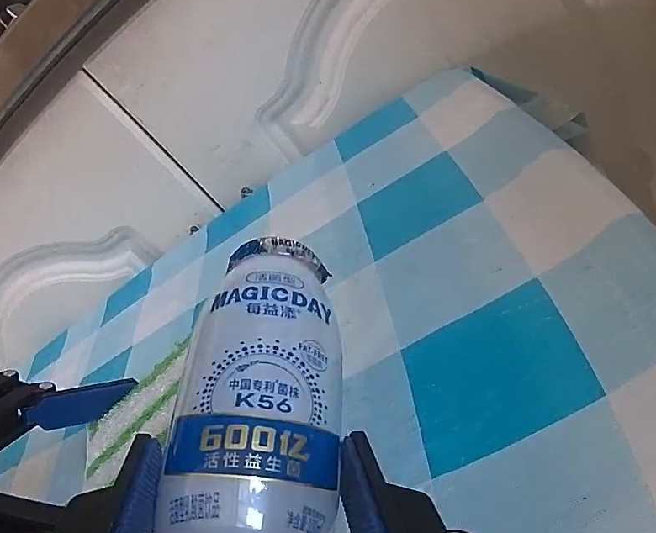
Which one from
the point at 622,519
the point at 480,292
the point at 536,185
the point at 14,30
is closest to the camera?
the point at 622,519

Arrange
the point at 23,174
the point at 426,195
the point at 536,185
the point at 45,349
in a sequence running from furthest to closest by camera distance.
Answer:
1. the point at 45,349
2. the point at 23,174
3. the point at 426,195
4. the point at 536,185

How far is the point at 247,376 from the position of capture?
0.368 feet

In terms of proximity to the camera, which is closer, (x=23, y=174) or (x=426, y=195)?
(x=426, y=195)

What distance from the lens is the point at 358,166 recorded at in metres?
0.308

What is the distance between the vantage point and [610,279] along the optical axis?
0.499 feet

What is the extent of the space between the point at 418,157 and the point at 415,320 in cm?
11.6

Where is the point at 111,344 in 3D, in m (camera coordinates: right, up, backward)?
(-0.153, -0.054, -0.343)

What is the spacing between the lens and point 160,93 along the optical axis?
338 millimetres

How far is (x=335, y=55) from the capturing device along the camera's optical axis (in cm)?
33.9

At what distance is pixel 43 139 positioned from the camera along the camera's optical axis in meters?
0.342

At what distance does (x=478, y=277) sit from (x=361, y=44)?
21.8 cm

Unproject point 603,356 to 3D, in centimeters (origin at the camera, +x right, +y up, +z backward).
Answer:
(8.2, -2.4, -13.6)

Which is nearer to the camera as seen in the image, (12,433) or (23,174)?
(12,433)

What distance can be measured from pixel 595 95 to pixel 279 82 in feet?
0.826

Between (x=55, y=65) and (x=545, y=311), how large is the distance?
0.333 meters

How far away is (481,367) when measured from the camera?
16.0 cm

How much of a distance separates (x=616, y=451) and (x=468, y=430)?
47mm

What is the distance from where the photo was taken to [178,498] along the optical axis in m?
0.095

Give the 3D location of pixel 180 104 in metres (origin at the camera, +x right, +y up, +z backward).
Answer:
(-0.101, 0.117, -0.346)

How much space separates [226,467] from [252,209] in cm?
27.2

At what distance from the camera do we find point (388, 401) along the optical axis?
0.173m

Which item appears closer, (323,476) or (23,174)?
(323,476)
